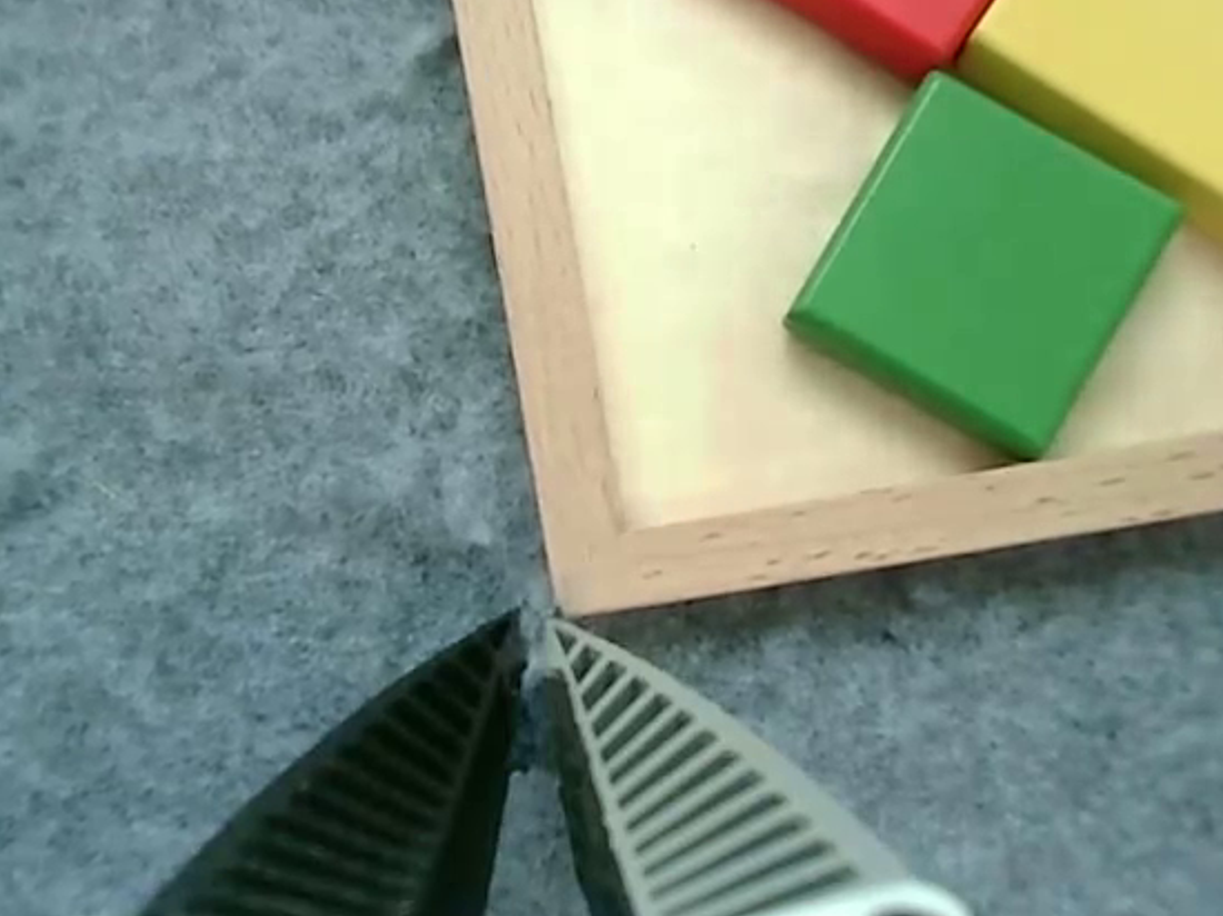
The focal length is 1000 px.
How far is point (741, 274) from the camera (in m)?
0.130
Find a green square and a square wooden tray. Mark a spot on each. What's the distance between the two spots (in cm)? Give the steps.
Green square: at (983, 267), depth ≈ 11.8 cm
Square wooden tray: at (677, 136), depth ≈ 13.1 cm
Difference across the image ≈ 4.0 cm
Depth difference = 13.1 − 11.8 = 1.3 cm
Distance = √(difference across the image² + depth difference²) = √(4.0² + 1.3²) = 4.2 cm
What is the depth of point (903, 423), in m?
0.127
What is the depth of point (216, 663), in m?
0.134
